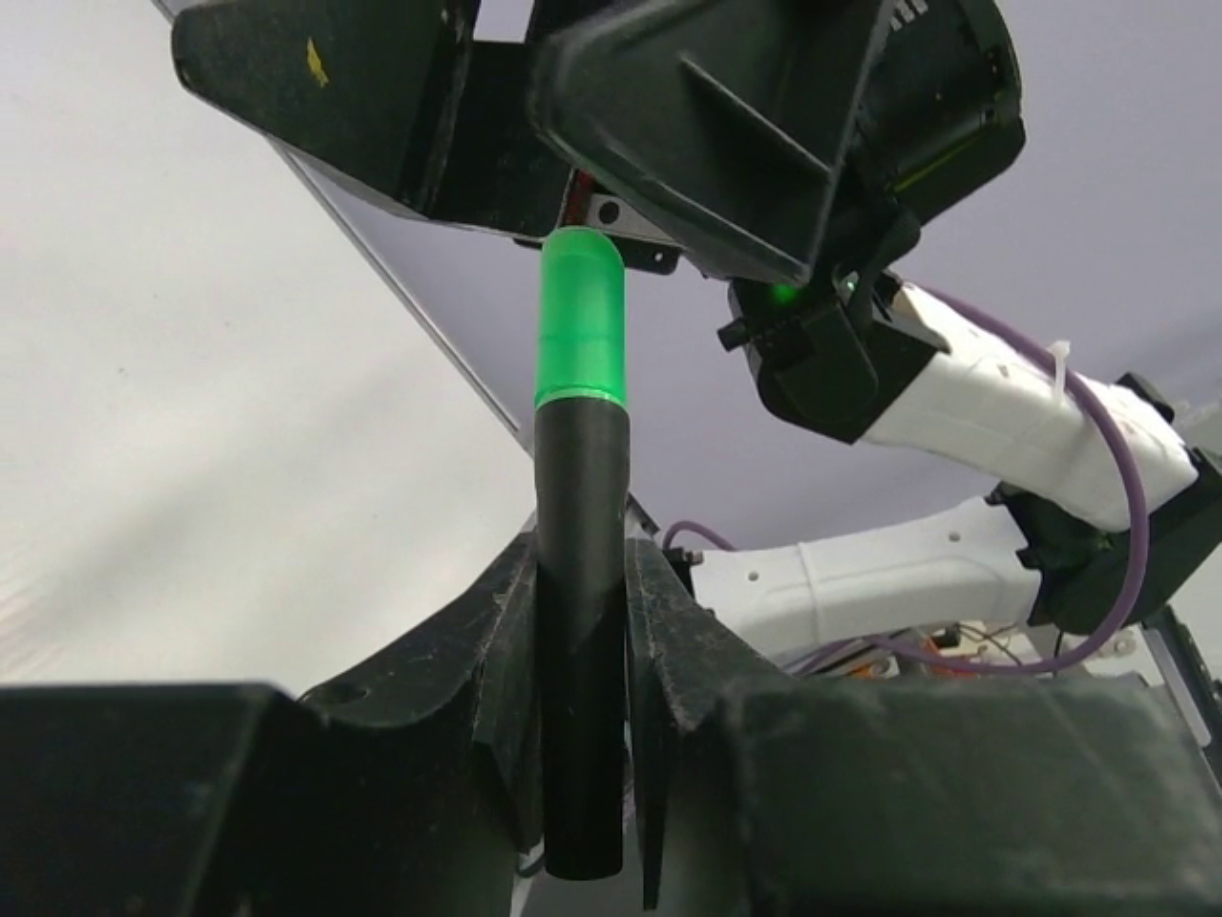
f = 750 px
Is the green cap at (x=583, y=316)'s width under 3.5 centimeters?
Yes
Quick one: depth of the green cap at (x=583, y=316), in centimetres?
Looking through the camera, the green cap at (x=583, y=316) is about 13.1 centimeters away.
